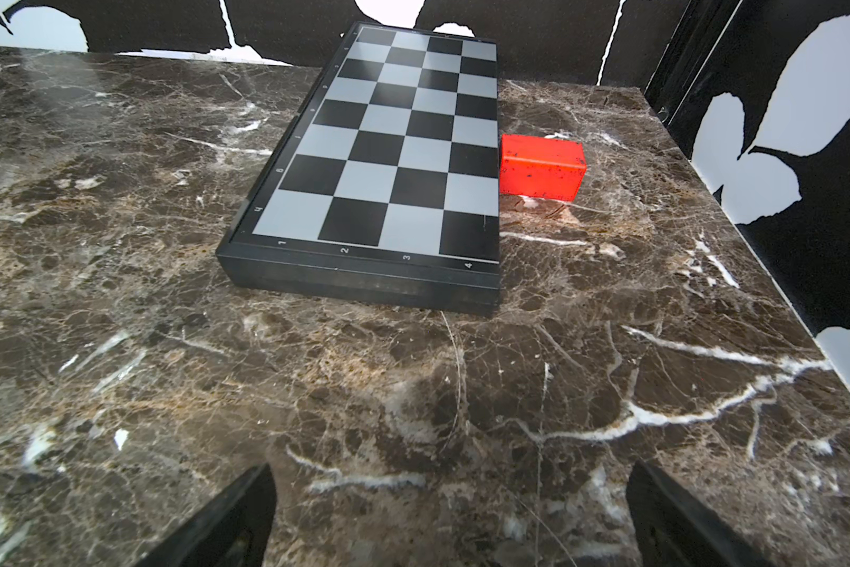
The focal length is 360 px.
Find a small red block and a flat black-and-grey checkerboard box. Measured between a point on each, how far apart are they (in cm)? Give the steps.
Small red block: pixel (541, 164), depth ≈ 24.2 cm
Flat black-and-grey checkerboard box: pixel (384, 156), depth ≈ 22.8 cm
Offset in the image plane ≈ 10.5 cm
Depth offset = 24.2 − 22.8 = 1.4 cm
Total distance = √(offset in the image plane² + depth offset²) = √(10.5² + 1.4²) = 10.6 cm
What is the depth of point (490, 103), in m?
0.28
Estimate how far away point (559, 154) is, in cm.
24.6
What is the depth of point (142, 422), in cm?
15.6
